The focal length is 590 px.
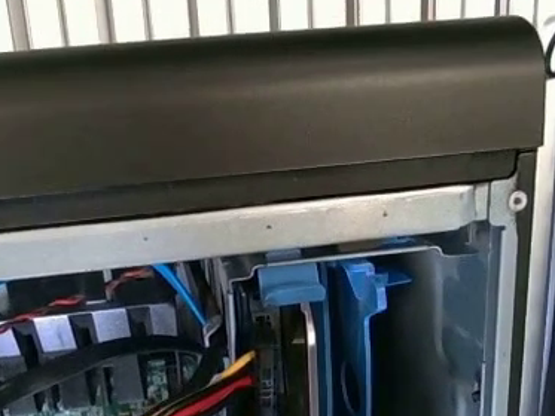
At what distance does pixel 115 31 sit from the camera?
28.7cm

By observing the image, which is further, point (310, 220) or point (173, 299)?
point (173, 299)

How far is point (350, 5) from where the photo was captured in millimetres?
306

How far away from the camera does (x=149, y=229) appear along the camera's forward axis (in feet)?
0.43

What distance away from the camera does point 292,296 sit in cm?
15.2

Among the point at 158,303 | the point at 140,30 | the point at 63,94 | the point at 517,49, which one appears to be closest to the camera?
the point at 63,94

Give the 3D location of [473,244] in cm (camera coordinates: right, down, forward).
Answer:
(5.3, 1.0, 16.4)

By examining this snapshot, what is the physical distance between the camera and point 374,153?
137mm

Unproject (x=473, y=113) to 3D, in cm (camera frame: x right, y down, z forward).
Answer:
(4.5, -2.2, 14.1)

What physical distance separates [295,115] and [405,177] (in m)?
0.03

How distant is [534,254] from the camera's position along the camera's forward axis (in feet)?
1.17

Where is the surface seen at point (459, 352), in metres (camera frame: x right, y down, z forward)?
(0.057, 0.046, 0.188)

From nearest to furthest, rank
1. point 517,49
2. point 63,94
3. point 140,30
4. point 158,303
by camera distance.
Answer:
1. point 63,94
2. point 517,49
3. point 158,303
4. point 140,30

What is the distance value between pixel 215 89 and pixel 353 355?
0.373ft

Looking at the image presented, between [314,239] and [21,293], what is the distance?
110mm

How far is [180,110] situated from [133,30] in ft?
0.59

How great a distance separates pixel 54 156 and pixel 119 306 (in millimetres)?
95

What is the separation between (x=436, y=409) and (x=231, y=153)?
4.98 inches

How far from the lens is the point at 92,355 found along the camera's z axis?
0.20 meters

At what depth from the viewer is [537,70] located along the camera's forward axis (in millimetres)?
143

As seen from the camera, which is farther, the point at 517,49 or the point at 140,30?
the point at 140,30

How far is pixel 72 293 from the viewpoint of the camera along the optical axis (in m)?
0.19

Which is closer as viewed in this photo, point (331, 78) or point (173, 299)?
point (331, 78)
